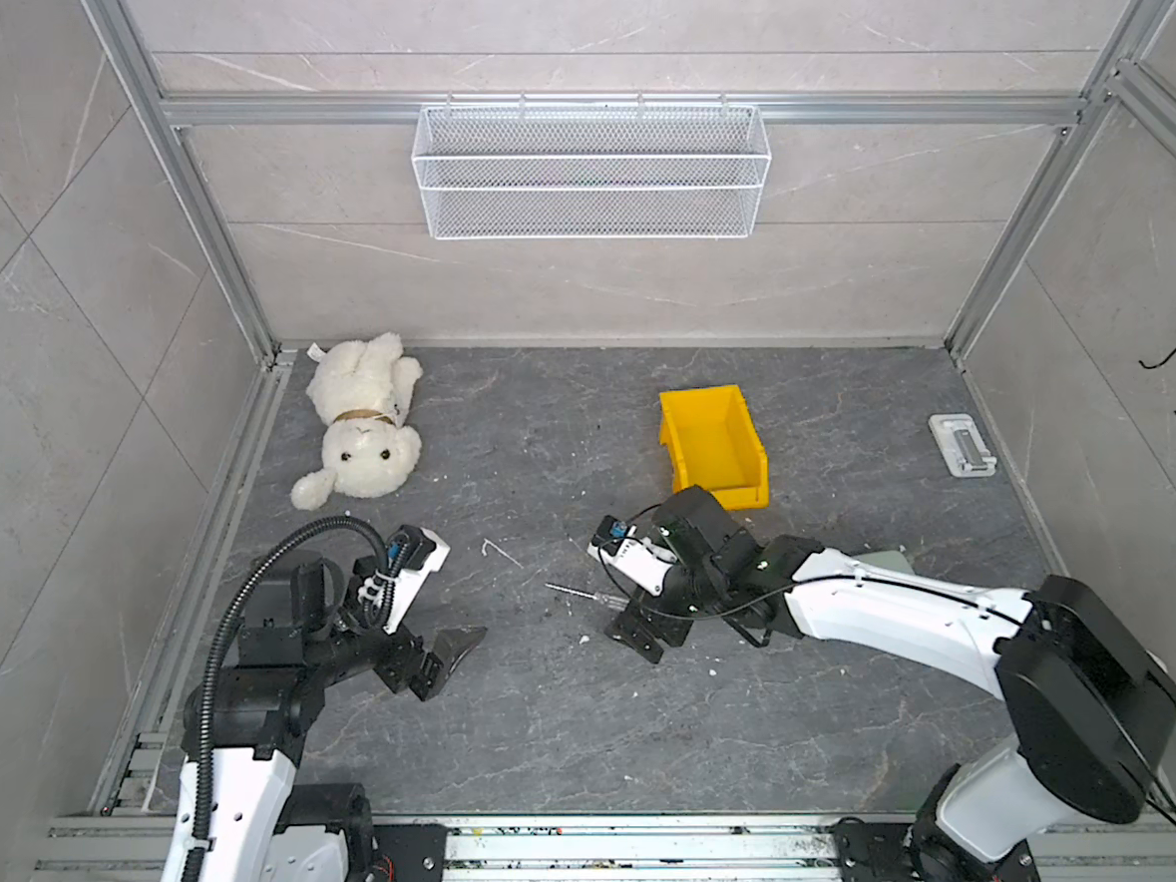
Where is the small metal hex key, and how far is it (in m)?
(503, 552), 0.988 m
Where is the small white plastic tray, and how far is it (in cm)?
(957, 436), 109.9 cm
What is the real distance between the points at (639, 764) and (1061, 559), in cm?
68.2
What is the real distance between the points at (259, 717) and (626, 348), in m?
0.850
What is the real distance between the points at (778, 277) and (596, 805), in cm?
80.8
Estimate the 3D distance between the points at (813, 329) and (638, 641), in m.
0.712
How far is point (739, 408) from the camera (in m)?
1.061
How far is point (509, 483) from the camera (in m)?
1.056
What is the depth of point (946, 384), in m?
1.194
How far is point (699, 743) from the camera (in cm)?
83.1
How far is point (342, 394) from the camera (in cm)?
104.8
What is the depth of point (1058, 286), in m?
1.043
